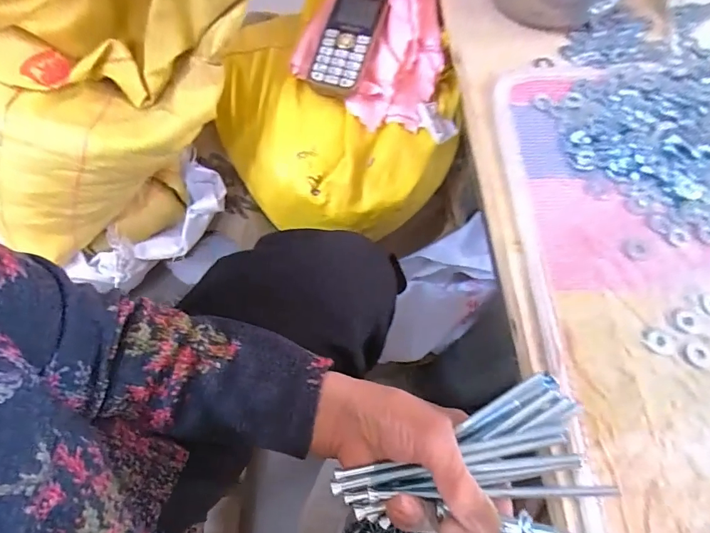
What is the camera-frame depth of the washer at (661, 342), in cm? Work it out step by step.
Edge pixels: (642, 333), (676, 351)
Real size across the line of sight ≈ 2.9 cm
Size in pixels = √((676 - 642)² + (351 - 333)²) = 38 px
Focal length ≈ 430 px
Depth = focal length · real size / size in pixels = 430 · 2.9 / 38 = 32.8 cm
